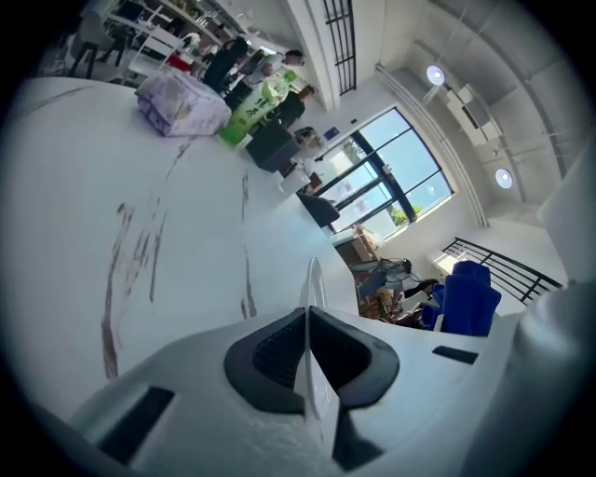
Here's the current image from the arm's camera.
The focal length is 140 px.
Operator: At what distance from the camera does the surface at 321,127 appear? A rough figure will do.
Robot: 12 feet
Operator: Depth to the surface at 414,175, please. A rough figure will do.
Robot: 12 feet
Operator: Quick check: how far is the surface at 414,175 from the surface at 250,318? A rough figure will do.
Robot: 18 feet
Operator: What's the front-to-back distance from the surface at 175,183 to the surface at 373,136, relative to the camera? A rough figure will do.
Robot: 12 feet
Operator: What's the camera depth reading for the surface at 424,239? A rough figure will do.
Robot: 12 feet
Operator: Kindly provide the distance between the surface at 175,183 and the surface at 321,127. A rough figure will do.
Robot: 17 feet
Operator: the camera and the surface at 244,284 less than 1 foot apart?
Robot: yes
